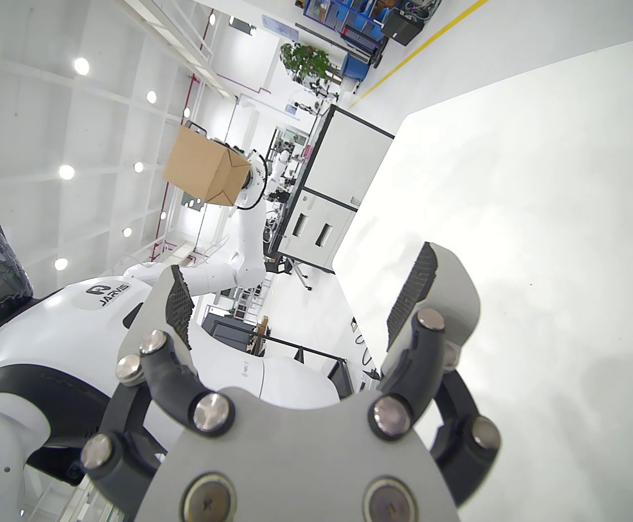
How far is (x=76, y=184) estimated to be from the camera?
141.93 inches

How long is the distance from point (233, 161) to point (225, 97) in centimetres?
677.7

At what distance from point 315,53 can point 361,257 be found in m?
5.204

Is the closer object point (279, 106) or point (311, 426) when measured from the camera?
point (311, 426)

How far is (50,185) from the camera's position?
3195mm

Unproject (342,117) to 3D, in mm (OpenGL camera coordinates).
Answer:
(159, 575, -1000)

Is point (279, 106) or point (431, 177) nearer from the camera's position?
point (431, 177)

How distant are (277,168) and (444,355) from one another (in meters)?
2.383

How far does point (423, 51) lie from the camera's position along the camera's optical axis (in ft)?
8.165

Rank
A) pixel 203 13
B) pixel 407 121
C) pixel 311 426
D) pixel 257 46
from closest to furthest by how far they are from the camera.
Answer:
pixel 311 426 → pixel 407 121 → pixel 203 13 → pixel 257 46

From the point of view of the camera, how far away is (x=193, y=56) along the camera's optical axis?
430.8cm

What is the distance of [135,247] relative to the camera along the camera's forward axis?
558.2 cm

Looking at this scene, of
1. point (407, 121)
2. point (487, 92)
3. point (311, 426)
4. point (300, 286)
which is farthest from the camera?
point (300, 286)

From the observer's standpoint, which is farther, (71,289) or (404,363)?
(71,289)

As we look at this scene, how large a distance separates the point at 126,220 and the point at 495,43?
617.3 cm

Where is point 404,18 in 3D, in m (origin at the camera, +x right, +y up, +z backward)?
(1.183, 2.774, -2.595)

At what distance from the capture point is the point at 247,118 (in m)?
5.933

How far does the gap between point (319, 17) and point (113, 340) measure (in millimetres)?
4957

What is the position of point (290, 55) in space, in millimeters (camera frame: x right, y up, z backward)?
(-283, 3778, -4419)

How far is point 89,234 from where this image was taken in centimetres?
414.8

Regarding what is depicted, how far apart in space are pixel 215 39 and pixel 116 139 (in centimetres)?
343.5

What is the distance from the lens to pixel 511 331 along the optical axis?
26.4cm

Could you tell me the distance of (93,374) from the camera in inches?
12.24
